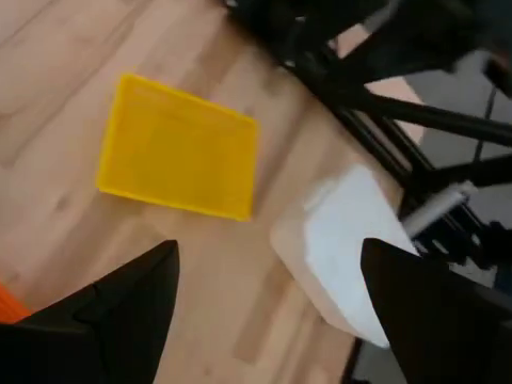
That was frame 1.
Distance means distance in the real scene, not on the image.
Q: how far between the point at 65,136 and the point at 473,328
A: 35.8 cm
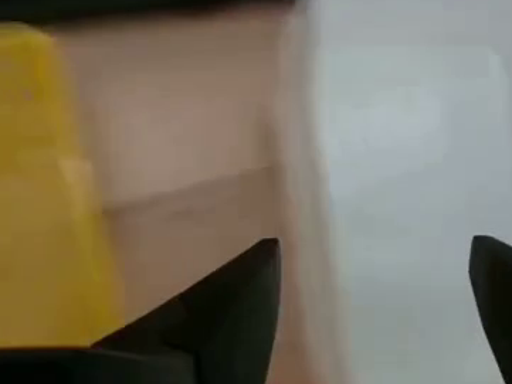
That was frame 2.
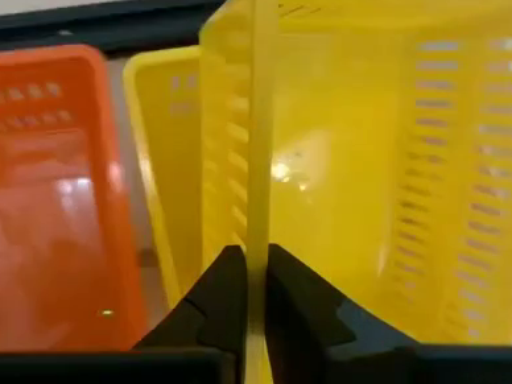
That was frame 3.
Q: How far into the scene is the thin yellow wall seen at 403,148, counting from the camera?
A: 20.1 cm
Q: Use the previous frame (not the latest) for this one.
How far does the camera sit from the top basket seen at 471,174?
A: 27.7 cm
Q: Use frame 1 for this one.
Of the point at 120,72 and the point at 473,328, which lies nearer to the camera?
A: The point at 473,328
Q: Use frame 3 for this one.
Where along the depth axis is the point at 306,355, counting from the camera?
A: 6.6 cm
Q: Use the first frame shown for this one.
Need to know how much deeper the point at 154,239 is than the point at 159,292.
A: 27.9 cm
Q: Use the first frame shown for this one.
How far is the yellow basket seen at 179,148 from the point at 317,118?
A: 23.2 cm
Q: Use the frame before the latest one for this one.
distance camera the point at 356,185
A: 26.2 cm
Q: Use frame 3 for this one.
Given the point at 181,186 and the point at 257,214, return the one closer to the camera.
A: The point at 257,214
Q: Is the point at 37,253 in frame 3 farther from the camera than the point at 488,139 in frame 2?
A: No
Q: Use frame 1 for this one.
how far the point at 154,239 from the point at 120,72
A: 18.4 cm
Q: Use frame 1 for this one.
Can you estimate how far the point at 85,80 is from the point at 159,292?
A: 33.3 cm
